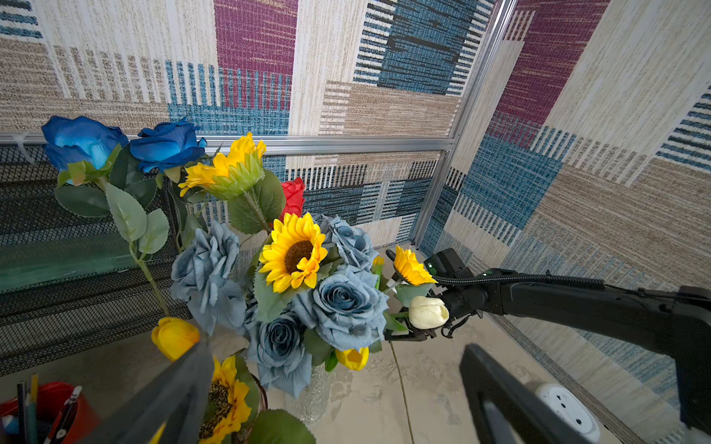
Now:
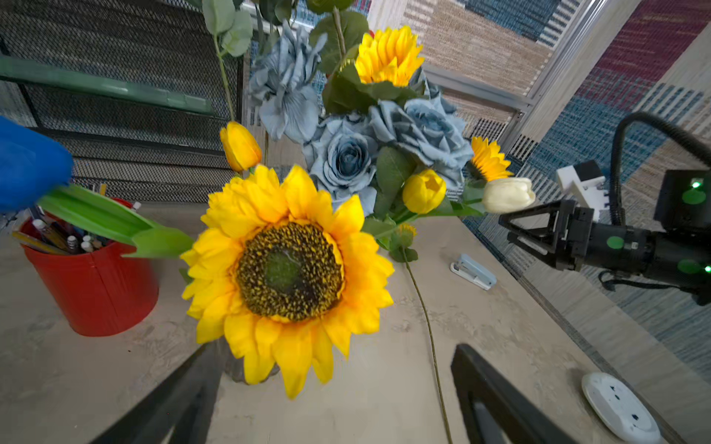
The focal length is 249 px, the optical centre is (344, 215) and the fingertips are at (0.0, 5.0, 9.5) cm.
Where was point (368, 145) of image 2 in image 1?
[295, 325]
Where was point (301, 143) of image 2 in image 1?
[234, 328]
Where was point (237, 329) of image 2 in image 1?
out of view
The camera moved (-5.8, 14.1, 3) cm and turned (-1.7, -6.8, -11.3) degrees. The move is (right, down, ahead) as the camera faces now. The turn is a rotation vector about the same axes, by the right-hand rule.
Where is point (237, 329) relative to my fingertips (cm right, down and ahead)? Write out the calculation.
In image 1: out of view, so can't triangulate
Estimated depth ≈ 11.7 cm
Right of the camera ≈ -5.0 cm
Down from the camera ≈ 5.0 cm
Offset = (right, down, depth) − fingertips = (-5.0, 5.0, 11.7) − (0.0, 5.0, 9.5) = (-5.0, 0.0, 2.2) cm
Between the fingers? no
